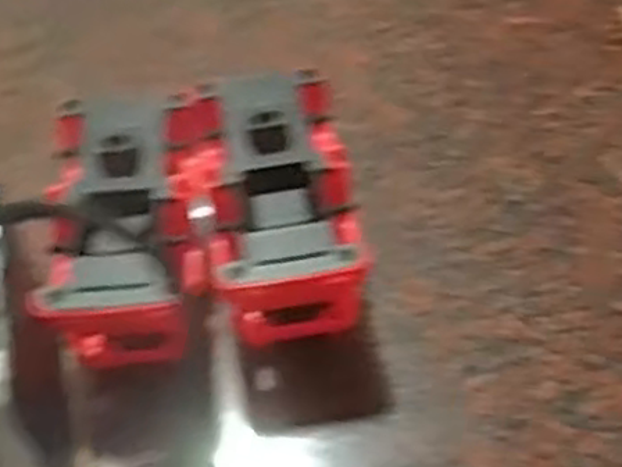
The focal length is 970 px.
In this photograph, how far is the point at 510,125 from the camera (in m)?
0.67

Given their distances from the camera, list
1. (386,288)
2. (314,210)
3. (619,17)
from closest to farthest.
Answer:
1. (314,210)
2. (386,288)
3. (619,17)

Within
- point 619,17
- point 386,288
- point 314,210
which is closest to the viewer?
point 314,210

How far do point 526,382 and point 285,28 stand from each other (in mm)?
342

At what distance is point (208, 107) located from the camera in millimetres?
567

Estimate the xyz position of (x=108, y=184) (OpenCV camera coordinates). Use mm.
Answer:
(-110, -27, 525)

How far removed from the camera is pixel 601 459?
1.682ft

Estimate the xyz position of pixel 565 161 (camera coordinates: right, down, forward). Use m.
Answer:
(0.168, -0.047, 0.642)

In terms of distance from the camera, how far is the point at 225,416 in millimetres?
537

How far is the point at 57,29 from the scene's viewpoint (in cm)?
75.6

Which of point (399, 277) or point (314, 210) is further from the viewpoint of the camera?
point (399, 277)

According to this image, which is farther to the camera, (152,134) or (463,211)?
(463,211)

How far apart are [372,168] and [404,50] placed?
12.2cm

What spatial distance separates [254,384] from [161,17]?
0.34 metres

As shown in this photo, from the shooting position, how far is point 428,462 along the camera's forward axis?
0.52 metres

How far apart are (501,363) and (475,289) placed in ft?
0.17

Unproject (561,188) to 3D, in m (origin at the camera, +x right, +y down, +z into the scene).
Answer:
(0.161, -0.029, 0.629)

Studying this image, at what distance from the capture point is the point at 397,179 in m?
0.64

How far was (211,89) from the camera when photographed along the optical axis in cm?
57.0

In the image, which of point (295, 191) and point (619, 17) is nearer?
point (295, 191)

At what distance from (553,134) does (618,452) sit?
0.759 ft

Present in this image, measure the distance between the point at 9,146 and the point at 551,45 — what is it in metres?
0.40

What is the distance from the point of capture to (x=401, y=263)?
603 millimetres
